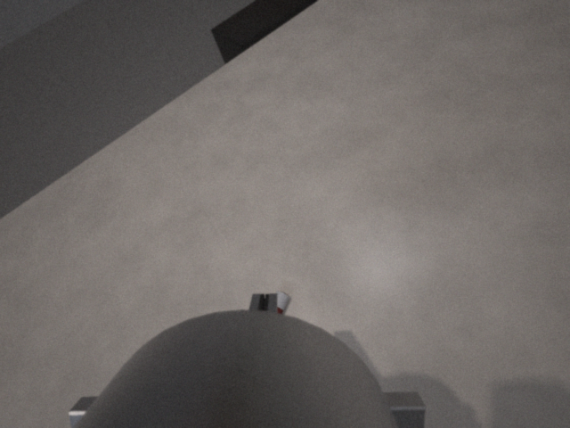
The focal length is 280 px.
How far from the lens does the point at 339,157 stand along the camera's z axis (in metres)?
0.35

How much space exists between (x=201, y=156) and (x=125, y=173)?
5.03 inches

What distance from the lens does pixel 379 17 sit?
0.49 metres

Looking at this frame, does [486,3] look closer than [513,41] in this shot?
No

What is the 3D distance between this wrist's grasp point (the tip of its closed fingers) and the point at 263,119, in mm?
334

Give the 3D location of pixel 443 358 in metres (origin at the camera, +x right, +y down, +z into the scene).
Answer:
(0.130, 0.118, 0.229)

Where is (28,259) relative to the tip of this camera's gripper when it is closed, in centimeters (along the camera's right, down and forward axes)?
(-34.5, 1.5, 23.7)

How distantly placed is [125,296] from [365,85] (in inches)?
16.78

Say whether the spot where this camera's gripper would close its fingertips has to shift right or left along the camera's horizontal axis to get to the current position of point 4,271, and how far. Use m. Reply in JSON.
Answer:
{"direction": "left", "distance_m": 0.379}

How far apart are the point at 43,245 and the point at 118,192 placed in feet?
0.41

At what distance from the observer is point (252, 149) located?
0.40m

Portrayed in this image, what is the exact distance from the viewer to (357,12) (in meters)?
0.51

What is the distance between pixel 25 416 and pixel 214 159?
348 millimetres

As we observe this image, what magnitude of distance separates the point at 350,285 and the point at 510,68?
14.21 inches

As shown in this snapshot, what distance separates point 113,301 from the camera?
1.060 ft

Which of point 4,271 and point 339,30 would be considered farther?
point 339,30

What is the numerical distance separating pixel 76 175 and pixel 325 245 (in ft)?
1.40

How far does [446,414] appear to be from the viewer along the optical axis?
0.21m

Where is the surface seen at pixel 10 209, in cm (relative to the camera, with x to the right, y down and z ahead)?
(-161.8, -2.9, 163.6)

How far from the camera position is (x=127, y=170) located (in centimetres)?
43.2

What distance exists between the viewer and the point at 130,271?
33.9 cm

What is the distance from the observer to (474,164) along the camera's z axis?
0.31 metres

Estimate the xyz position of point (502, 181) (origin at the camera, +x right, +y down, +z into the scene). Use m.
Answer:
(0.228, -0.034, 0.291)

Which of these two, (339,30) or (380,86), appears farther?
(339,30)
